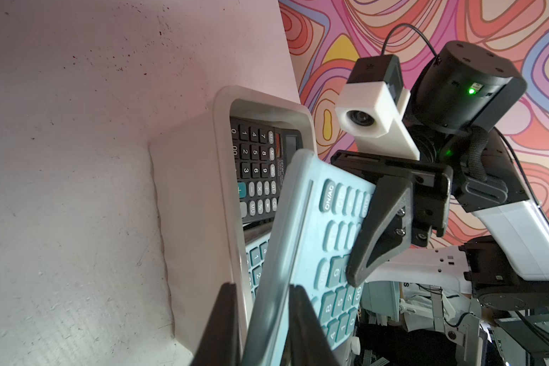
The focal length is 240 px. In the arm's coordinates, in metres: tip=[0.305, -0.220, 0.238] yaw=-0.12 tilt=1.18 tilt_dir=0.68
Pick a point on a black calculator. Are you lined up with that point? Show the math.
Black calculator: pixel (259, 161)
Going straight down, the gripper lands at: (277, 298)
Offset right in the picture ≈ 0.152 m, after correcting for the viewing angle (in raw pixels, the point is left of the landing spot)
Offset up in the picture ≈ 0.106 m
Picture right, in the arm's axes = (cos(yaw), sin(yaw)) = (cos(-0.12), sin(-0.12)) = (0.993, -0.120)
Picture up, in the arm's axes = (-sin(yaw), cos(yaw)) = (0.120, 0.993)
Move = offset right * picture right + offset up * picture up = 0.152 * (0.993, -0.120) + 0.106 * (0.120, 0.993) = (0.164, 0.087) m
Target = tip + move = (0.305, -0.220) + (0.164, 0.087) = (0.469, -0.133) m
Length of the move = sqrt(0.164^2 + 0.087^2) = 0.186 m
Lined up (within 0.02 m)? 0.186 >= 0.02, so no
